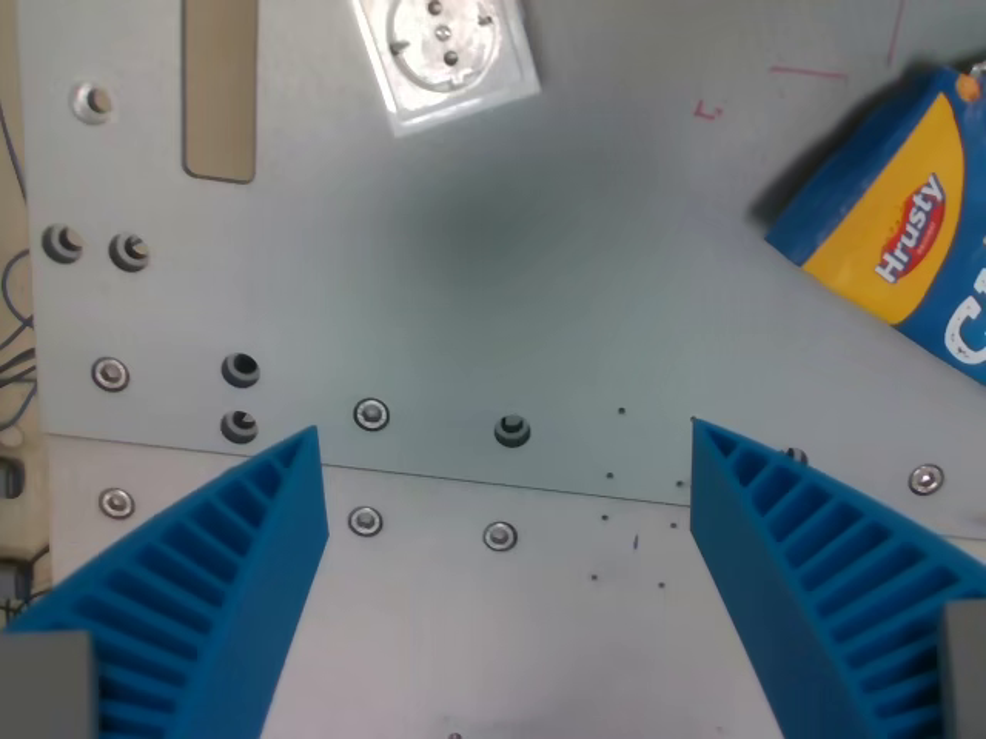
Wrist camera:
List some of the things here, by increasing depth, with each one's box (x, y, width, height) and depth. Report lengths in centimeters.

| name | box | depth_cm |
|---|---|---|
| white power socket | [353, 0, 186, 135] | 36.5 |
| blue snack bag | [767, 68, 219, 315] | 39.3 |

